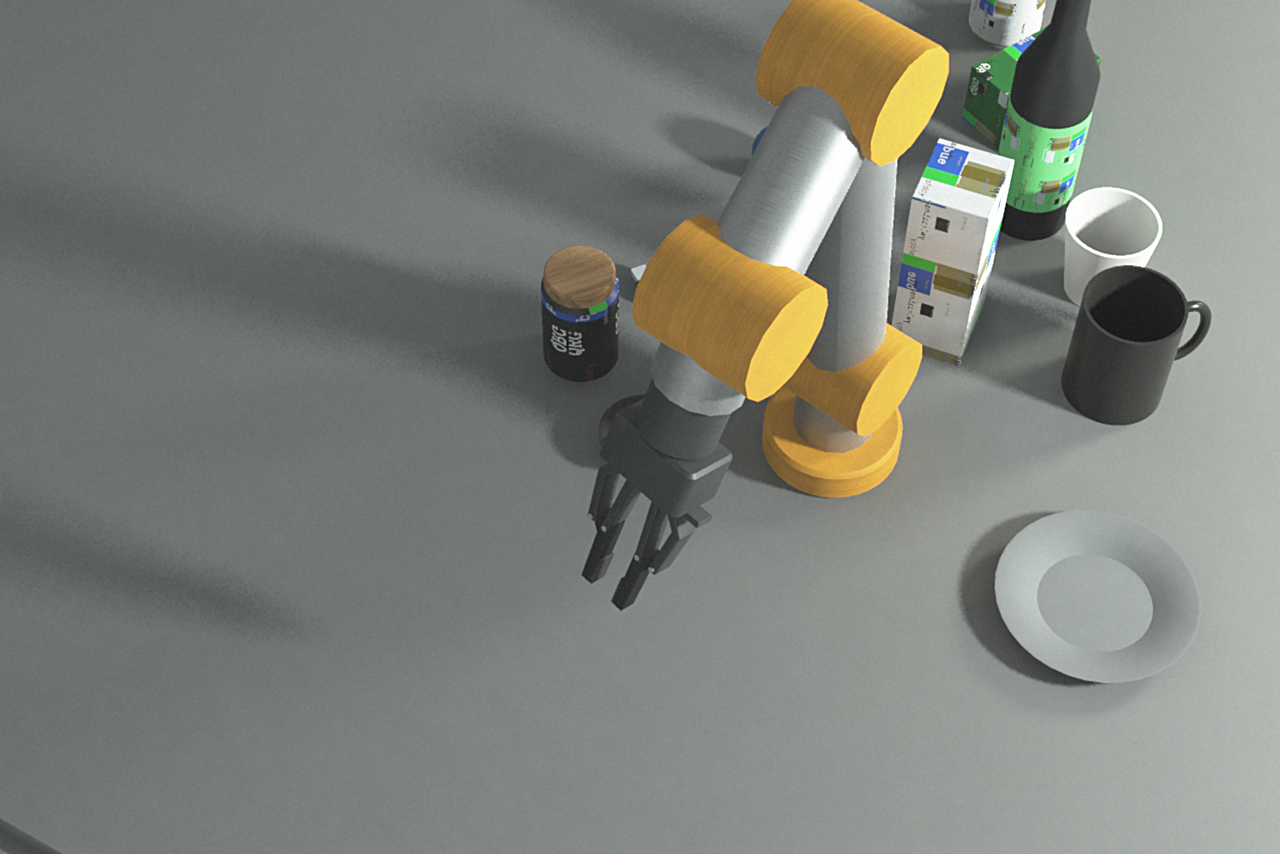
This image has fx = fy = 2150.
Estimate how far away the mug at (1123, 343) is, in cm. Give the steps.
Real span ≈ 14.1 cm
Opposite edges: (1077, 410), (1168, 278)
Apparent span = sqrt((1168 - 1077)^2 + (410 - 278)^2) = 160 px
Distance from the camera = focal length * real span / apparent span = 2150 * 14.1 / 160 = 189.5 cm
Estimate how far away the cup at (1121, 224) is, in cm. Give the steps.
Real span ≈ 9.6 cm
Opposite edges: (1065, 258), (1152, 206)
Apparent span = sqrt((1152 - 1065)^2 + (258 - 206)^2) = 101 px
Distance from the camera = focal length * real span / apparent span = 2150 * 9.6 / 101 = 204.4 cm
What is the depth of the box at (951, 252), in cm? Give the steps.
Real span ≈ 8.2 cm
Opposite edges: (905, 242), (992, 261)
Apparent span = sqrt((992 - 905)^2 + (261 - 242)^2) = 89 px
Distance from the camera = focal length * real span / apparent span = 2150 * 8.2 / 89 = 198.1 cm
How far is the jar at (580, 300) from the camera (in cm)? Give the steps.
Real span ≈ 12.7 cm
Opposite edges: (580, 246), (580, 381)
Apparent span = 381 - 246 = 135 px
Distance from the camera = focal length * real span / apparent span = 2150 * 12.7 / 135 = 202.3 cm
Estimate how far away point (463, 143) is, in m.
2.136
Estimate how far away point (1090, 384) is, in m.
1.903
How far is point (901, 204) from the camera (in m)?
2.092
